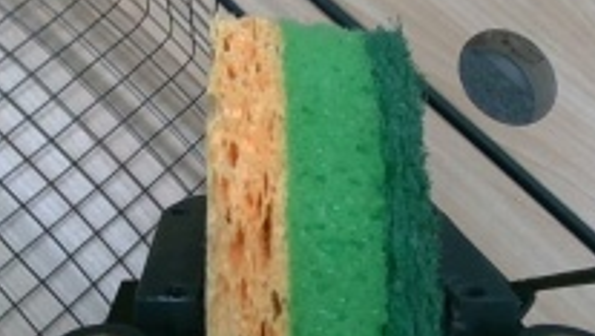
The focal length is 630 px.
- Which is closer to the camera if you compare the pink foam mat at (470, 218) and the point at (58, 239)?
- I can't answer that: there isn't a pink foam mat in the photo.
- How much distance separates the camera from the point at (541, 222) in centimeters? A rough figure will do.
- Looks like 28 centimetres.
- Camera distance of the orange-and-green layered sponge at (326, 280) in centimeters? A rough figure will do.
- 7 centimetres.
